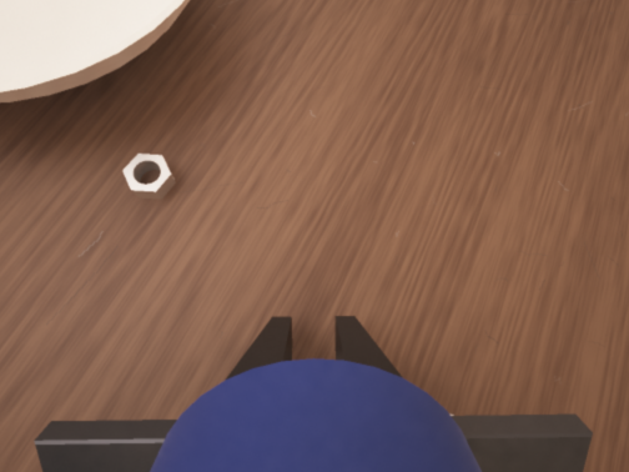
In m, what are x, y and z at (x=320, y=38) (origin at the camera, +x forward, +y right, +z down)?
(0.185, 0.003, -0.102)

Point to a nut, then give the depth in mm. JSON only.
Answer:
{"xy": [146, 166], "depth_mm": 150}

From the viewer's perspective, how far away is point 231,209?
0.15 metres

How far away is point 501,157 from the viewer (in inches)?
6.90

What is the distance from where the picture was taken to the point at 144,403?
0.13m

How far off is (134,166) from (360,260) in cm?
9.9

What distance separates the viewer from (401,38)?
0.625 feet

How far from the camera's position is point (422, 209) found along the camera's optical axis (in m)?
0.16

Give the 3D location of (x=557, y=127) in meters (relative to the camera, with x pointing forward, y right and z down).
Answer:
(0.184, 0.124, -0.055)

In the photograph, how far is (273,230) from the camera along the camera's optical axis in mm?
152

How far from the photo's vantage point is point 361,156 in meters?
0.17

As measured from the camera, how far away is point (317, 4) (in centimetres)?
19.1

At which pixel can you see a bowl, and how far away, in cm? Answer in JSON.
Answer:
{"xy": [44, 5], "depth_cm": 16.7}

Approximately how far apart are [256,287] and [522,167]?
0.453 feet

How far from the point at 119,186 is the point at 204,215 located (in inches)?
1.46

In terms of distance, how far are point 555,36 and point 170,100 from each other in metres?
0.21
